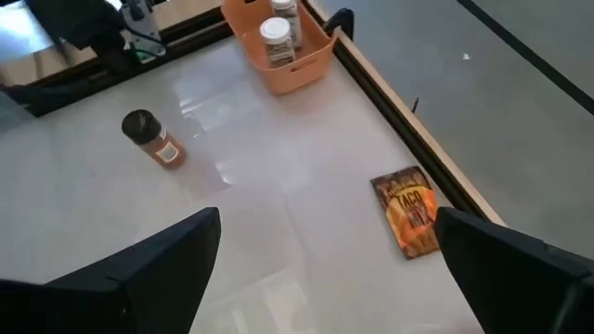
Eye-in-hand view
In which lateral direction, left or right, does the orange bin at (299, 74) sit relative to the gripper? Left
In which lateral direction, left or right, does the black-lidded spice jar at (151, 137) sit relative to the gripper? Left
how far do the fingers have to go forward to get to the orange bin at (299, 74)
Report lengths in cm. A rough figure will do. Approximately 42 cm
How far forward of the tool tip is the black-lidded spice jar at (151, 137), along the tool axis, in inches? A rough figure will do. Approximately 12 in
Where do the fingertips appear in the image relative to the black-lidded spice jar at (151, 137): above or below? Below
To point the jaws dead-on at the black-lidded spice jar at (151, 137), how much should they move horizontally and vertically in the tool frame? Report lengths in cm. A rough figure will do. Left by 22 cm, then down by 5 cm
